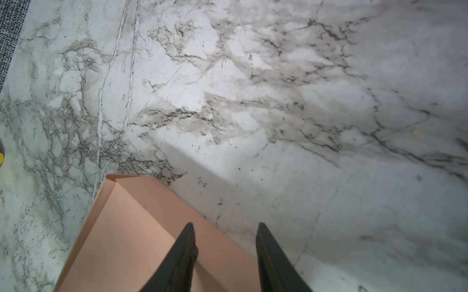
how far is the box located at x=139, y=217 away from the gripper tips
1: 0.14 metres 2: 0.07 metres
2
